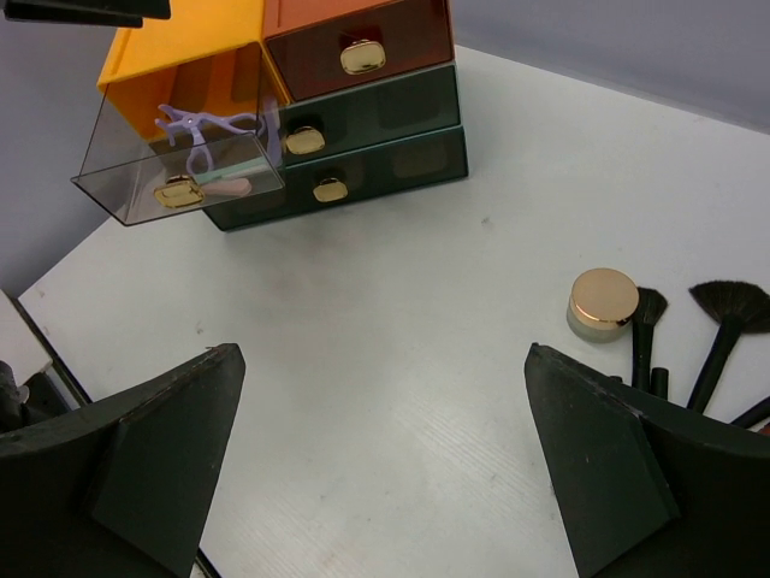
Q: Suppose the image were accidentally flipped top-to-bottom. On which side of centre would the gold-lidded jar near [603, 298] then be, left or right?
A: right
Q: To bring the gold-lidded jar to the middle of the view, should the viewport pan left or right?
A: right
